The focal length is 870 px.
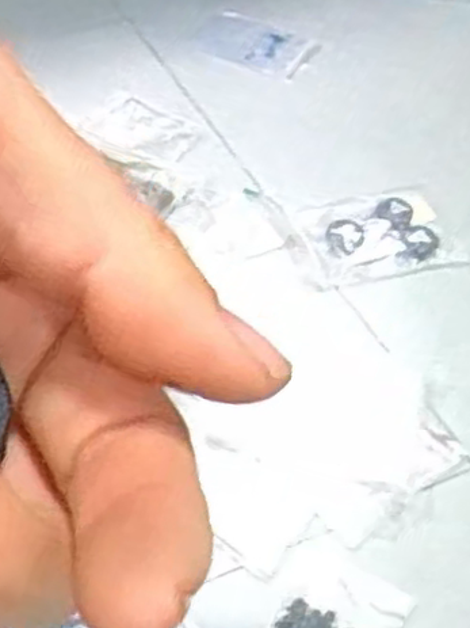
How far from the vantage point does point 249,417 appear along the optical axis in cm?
61.6

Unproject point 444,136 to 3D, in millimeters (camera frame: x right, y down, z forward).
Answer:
(207, -174, 920)

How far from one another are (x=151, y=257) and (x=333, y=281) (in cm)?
62.6

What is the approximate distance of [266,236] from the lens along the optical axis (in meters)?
0.75

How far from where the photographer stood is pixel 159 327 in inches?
4.15

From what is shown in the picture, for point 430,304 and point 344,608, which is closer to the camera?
point 344,608

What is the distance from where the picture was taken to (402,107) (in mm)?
955

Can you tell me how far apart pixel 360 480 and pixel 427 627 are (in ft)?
0.35

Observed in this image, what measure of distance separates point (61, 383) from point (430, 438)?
54.7 centimetres

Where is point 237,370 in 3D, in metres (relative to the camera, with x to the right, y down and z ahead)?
(0.000, 0.007, 0.107)

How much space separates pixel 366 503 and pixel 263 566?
85mm

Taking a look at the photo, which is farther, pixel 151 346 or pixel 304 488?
pixel 304 488

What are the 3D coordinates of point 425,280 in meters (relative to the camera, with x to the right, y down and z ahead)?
(0.155, -0.026, 0.741)

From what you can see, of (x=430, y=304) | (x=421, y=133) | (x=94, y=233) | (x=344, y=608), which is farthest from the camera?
(x=421, y=133)

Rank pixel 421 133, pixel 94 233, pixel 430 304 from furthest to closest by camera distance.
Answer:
pixel 421 133 > pixel 430 304 > pixel 94 233

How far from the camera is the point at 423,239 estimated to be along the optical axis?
76.1 cm

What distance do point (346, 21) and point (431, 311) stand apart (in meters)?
0.44

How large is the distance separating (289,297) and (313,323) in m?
0.03

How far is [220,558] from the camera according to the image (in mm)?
551

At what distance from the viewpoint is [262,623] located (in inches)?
20.72

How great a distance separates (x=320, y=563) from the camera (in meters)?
0.56

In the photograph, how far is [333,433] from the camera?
24.32 inches

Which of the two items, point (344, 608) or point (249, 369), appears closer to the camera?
point (249, 369)
